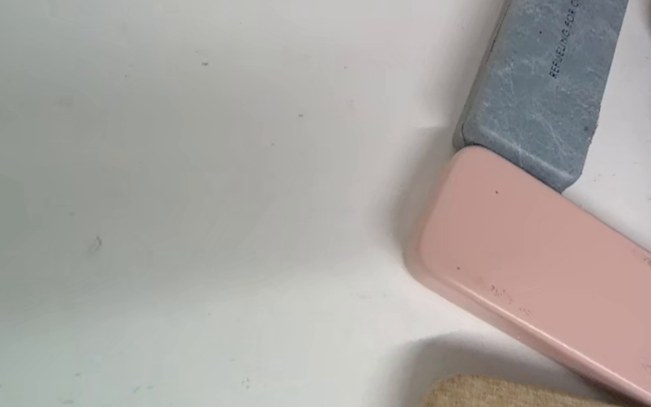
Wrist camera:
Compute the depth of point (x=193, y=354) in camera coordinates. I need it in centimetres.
25.1 centimetres or so.
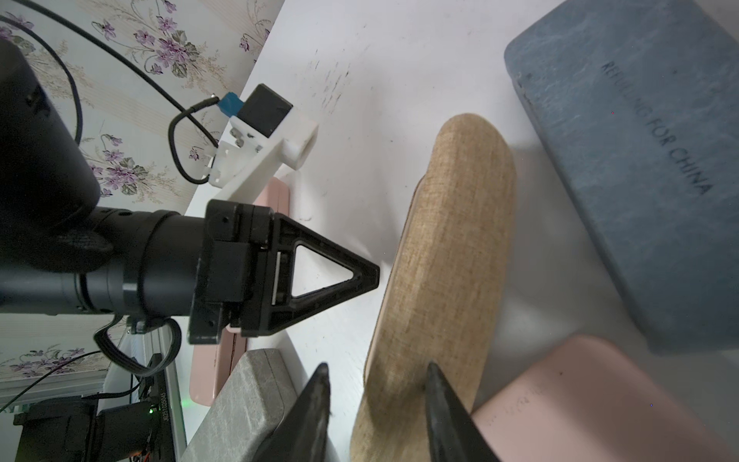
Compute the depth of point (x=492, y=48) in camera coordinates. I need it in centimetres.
19.3 centimetres or so.
